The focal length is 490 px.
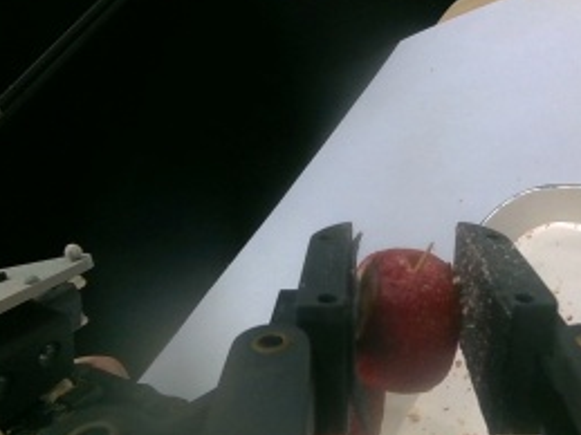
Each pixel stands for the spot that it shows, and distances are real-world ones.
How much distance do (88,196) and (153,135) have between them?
0.179 m

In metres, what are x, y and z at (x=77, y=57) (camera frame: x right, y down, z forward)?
(-0.420, -0.320, 1.055)

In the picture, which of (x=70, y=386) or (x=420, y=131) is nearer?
(x=70, y=386)

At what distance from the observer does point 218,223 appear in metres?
1.120

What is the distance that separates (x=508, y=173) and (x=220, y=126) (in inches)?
35.46

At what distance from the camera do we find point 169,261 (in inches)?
43.34

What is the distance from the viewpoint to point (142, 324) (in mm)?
1096

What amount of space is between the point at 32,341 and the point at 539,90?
29.5 cm

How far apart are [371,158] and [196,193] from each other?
732 mm

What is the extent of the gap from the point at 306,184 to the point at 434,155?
0.187 meters

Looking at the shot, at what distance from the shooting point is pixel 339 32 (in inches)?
44.81

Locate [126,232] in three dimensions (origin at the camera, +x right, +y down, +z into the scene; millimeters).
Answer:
(-336, 32, 1075)

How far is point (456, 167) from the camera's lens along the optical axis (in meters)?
0.309

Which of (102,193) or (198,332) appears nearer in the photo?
(198,332)

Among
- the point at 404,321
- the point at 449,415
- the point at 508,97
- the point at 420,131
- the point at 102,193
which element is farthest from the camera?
the point at 102,193

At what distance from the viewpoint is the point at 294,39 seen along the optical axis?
1.120 metres

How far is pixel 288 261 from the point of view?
0.419 meters

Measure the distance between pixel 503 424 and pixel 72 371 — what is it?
17.3 centimetres

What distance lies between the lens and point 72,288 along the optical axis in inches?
7.89

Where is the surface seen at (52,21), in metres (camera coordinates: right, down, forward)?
(-0.461, -0.386, 1.046)

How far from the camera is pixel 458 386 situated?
194 mm

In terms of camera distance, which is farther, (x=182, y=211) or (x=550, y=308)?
(x=182, y=211)

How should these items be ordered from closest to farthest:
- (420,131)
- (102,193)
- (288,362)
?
1. (288,362)
2. (420,131)
3. (102,193)
